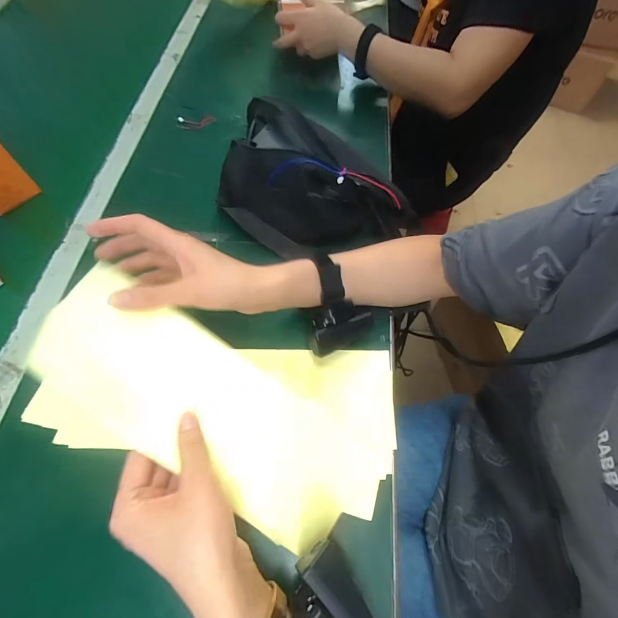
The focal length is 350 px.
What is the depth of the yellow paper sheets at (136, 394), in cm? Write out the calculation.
Opposite edges: (27, 356), (391, 467)
Real size ≈ 36.1 cm
Apparent size = √((391 - 27)² + (467 - 356)²) = 381 px
Distance from the camera = focal length × real size / apparent size = 350 × 36.1 / 381 = 33.2 cm
